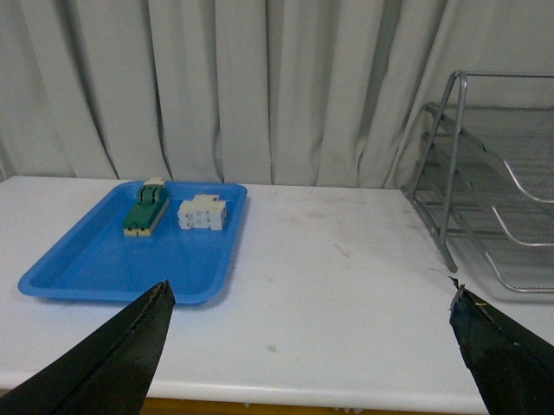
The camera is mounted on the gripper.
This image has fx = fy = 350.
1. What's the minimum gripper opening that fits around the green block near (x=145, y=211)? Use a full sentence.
To grasp the green block near (x=145, y=211), the gripper must open about 5.5 cm.
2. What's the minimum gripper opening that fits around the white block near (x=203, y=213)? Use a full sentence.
To grasp the white block near (x=203, y=213), the gripper must open about 8.3 cm.
